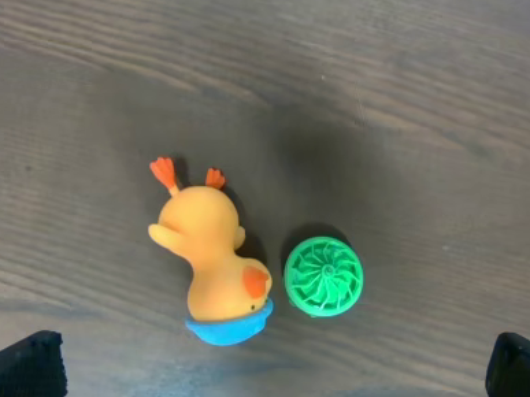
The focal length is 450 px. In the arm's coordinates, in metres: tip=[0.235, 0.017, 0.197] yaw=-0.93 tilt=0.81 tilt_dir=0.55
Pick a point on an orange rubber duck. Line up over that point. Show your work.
Orange rubber duck: at (199, 232)
Where the gripper would land: (238, 360)
Error right in the picture ~ -0.028 m
Error up in the picture ~ 0.073 m
Picture right, in the arm's axes = (cos(yaw), sin(yaw)) = (cos(-0.93), sin(-0.93)) = (0.598, -0.802)
Picture up, in the arm's axes = (-sin(yaw), cos(yaw)) = (0.802, 0.598)
Move = error right * picture right + error up * picture up = -0.028 * (0.598, -0.802) + 0.073 * (0.802, 0.598) = (0.042, 0.066) m
New position = tip + move = (0.235, 0.017) + (0.042, 0.066) = (0.277, 0.083) m
Distance to move = sqrt(0.042**2 + 0.066**2) = 0.078 m
Already lined up (within 0.02 m)? 0.078 >= 0.02, so no
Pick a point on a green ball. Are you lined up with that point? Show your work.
Green ball: at (323, 264)
Where the gripper would land: (238, 360)
Error right in the picture ~ 0.052 m
Error up in the picture ~ 0.058 m
Picture right, in the arm's axes = (cos(yaw), sin(yaw)) = (cos(-0.93), sin(-0.93)) = (0.598, -0.802)
Picture up, in the arm's axes = (-sin(yaw), cos(yaw)) = (0.802, 0.598)
Move = error right * picture right + error up * picture up = 0.052 * (0.598, -0.802) + 0.058 * (0.802, 0.598) = (0.078, -0.007) m
New position = tip + move = (0.235, 0.017) + (0.078, -0.007) = (0.313, 0.010) m
Distance to move = sqrt(0.078**2 + (-0.007)**2) = 0.078 m
Lined up (within 0.02 m)? 0.078 >= 0.02, so no
